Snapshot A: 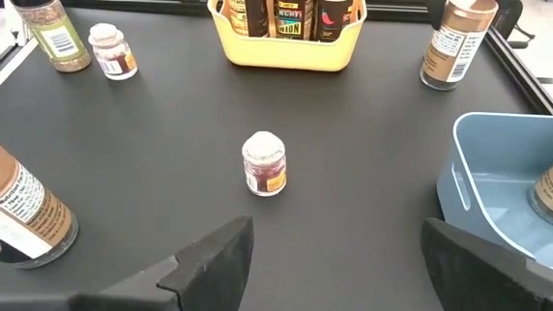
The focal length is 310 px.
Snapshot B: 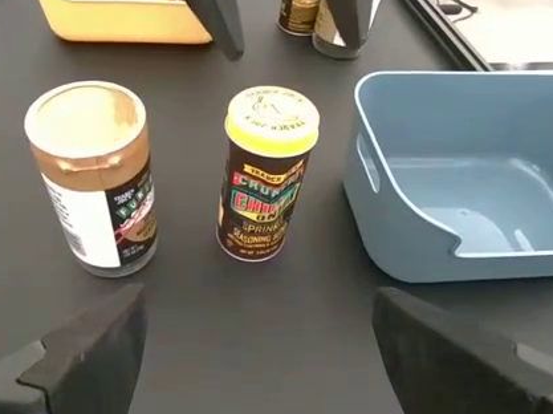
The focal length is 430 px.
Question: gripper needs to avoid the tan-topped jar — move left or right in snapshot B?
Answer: right

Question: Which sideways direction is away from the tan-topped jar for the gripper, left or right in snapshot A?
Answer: left

